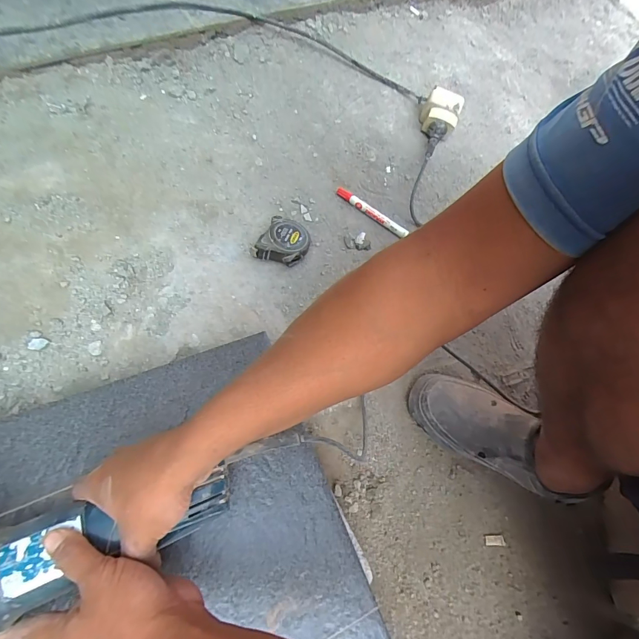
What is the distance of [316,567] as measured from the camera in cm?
35.5

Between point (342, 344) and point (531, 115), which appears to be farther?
point (531, 115)

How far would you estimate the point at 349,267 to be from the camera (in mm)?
599

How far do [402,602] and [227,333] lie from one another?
1.300 feet

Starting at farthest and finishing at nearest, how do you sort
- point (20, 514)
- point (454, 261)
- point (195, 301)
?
point (195, 301) > point (20, 514) > point (454, 261)

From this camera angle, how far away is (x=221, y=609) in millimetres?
330

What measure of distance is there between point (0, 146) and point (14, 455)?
504mm

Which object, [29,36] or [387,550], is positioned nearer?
[387,550]

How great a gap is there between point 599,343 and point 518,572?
0.416 metres

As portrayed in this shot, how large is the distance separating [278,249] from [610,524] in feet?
1.956

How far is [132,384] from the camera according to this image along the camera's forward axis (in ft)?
1.321

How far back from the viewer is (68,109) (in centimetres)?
61.9

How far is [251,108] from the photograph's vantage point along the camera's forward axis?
0.694 metres

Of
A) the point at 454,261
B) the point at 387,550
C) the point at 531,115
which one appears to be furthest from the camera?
the point at 531,115

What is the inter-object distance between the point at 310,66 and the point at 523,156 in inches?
27.65

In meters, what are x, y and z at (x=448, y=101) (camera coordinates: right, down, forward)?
(0.242, -0.410, 0.678)

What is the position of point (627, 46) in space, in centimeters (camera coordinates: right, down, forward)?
(89.4, -79.3, 104.6)

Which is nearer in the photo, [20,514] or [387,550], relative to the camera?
[20,514]

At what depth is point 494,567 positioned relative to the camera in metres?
0.461

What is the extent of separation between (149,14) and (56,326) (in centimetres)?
67.0

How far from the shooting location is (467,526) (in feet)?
1.560

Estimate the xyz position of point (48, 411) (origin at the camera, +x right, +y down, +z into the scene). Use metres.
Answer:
(-0.285, 0.096, 0.379)

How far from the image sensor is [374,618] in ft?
1.133
